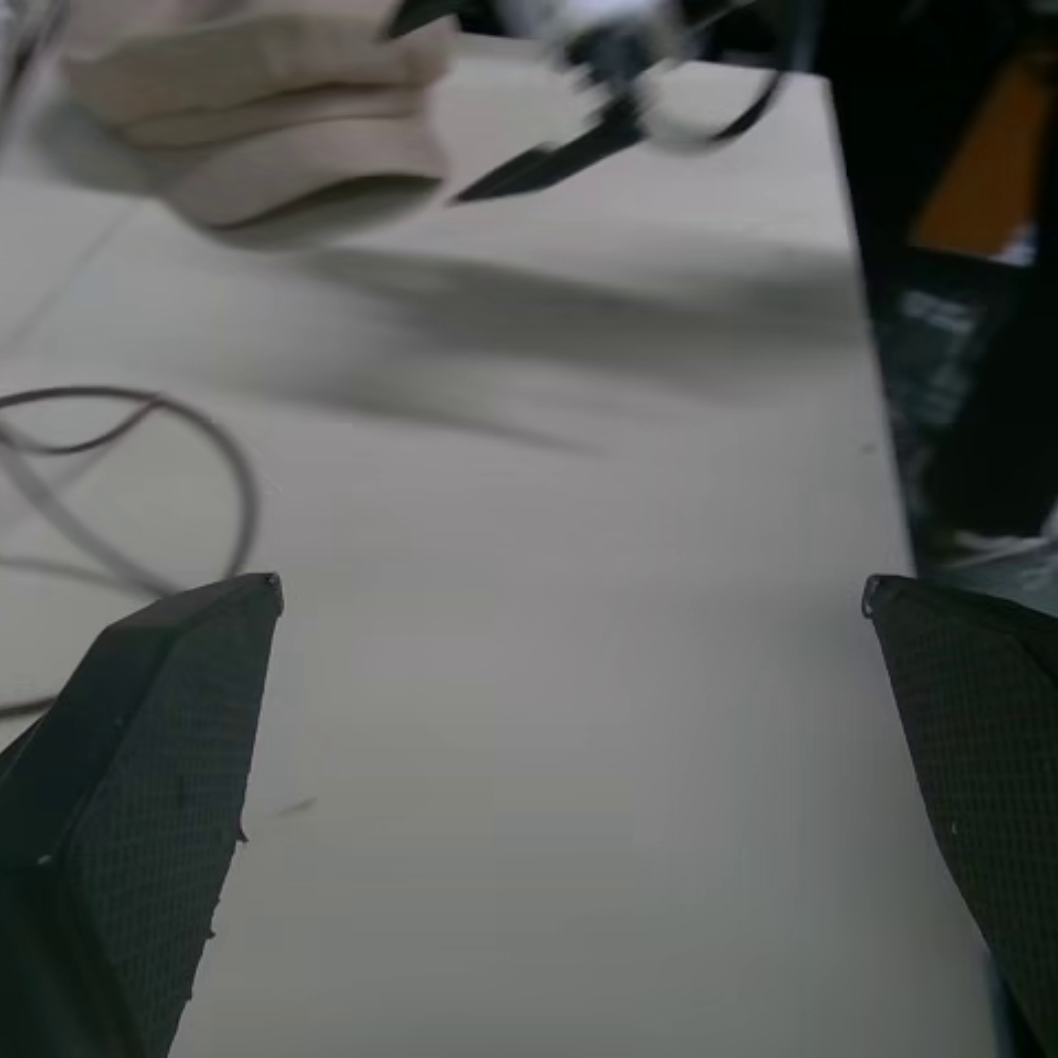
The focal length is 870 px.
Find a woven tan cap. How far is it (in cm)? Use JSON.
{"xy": [261, 104], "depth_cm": 46.5}
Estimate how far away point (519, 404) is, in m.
0.368
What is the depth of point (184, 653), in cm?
7.2
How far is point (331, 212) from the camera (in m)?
0.453
